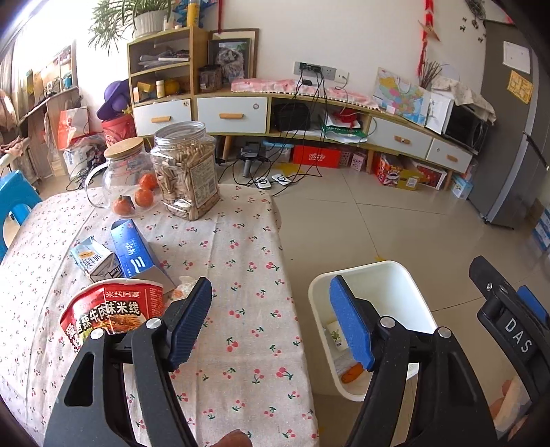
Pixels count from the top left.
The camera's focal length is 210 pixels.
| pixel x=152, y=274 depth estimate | 21.4 cm |
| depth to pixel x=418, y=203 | 104.0 cm |
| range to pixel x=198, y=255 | 29.7 cm |
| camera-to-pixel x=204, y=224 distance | 34.4 cm |
